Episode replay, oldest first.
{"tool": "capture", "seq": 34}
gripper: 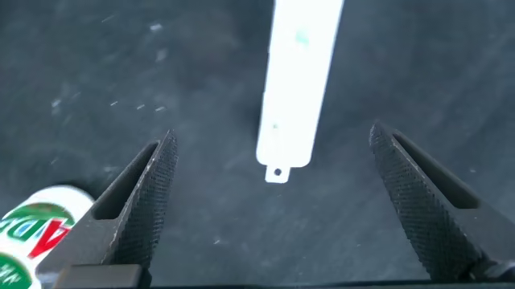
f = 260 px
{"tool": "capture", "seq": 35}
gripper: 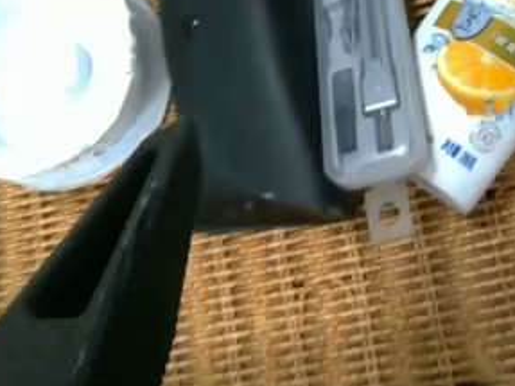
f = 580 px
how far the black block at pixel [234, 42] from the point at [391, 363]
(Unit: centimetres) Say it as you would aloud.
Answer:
fifteen centimetres
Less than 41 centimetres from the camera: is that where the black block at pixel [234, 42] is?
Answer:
yes
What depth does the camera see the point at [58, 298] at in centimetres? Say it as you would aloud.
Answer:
nine centimetres
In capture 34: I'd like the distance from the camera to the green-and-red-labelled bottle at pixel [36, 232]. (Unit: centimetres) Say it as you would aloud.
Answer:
fifteen centimetres
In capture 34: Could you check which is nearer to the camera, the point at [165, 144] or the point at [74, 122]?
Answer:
the point at [165, 144]
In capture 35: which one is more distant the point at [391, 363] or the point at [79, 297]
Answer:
the point at [391, 363]
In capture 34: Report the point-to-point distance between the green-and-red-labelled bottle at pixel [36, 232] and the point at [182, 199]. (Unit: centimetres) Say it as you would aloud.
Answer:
nine centimetres
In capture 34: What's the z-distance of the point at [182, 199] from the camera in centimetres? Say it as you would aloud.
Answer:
twenty centimetres
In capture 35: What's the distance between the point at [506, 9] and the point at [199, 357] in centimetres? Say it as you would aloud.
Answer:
nineteen centimetres
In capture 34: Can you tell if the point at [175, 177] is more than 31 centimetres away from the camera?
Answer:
no
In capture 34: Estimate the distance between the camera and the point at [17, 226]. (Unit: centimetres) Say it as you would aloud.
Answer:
fifteen centimetres
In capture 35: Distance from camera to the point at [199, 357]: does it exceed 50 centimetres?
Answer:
no
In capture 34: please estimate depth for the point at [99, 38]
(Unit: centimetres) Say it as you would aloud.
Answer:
sixteen centimetres
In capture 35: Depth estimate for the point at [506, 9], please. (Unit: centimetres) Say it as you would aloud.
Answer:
twenty centimetres
